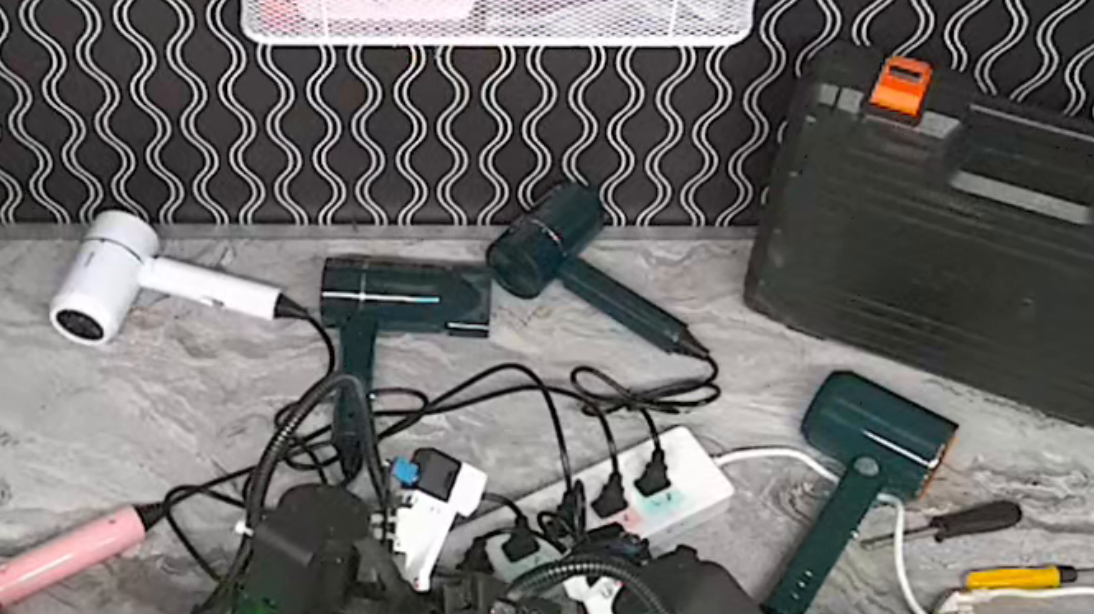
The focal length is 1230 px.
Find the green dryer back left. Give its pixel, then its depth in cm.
(363, 295), 110.3 cm
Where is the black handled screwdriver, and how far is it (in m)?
(999, 512), 1.021 m
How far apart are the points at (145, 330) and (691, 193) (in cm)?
55.5
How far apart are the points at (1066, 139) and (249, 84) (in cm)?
69.3
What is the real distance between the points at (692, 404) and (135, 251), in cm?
53.1
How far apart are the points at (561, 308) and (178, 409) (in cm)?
36.8
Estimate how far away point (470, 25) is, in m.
0.93
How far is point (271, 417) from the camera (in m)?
1.09
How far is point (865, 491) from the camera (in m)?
1.01
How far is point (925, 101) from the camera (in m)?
0.94
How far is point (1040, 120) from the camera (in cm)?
92.7
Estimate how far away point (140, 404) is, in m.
1.11
